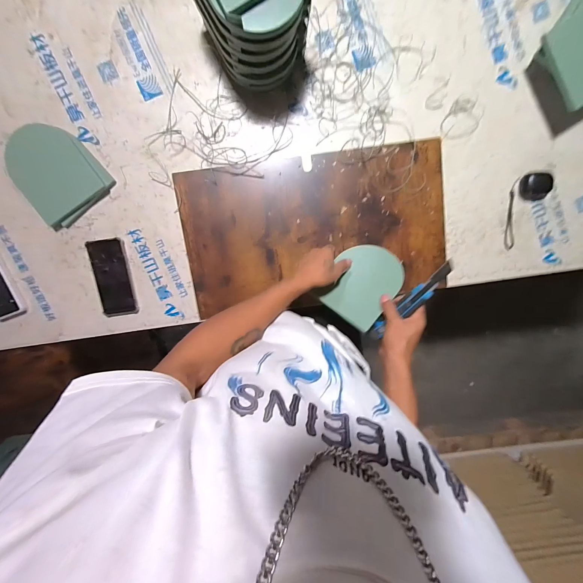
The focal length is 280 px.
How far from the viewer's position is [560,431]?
1.571m

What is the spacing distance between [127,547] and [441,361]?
1841mm

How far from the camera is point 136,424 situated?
0.225m

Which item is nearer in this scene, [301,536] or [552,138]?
[301,536]

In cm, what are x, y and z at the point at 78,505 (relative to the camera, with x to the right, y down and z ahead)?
(-12.3, 12.4, 16.0)

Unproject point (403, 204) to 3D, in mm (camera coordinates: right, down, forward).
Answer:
(243, -190, 600)

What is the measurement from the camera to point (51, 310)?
0.614 m

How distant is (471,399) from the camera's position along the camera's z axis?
1.630 m

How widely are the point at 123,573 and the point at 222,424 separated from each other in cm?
9.1

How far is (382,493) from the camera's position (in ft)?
0.654

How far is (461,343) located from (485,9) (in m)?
1.528

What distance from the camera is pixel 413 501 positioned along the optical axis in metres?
0.201

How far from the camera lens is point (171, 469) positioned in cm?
18.1

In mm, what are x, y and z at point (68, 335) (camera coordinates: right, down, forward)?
(-496, 98, 616)

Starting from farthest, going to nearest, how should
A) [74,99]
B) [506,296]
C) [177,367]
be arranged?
[506,296] > [74,99] > [177,367]

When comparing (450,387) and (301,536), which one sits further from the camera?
(450,387)

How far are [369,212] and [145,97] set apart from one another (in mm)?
513

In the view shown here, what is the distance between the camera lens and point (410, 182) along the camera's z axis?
0.591 metres

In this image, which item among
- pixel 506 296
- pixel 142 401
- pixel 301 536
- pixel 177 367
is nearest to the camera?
pixel 301 536

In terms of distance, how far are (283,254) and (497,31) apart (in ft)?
2.022

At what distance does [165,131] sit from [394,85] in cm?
47.7

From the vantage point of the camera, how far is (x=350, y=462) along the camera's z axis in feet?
0.700

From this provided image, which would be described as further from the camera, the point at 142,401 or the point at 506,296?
the point at 506,296
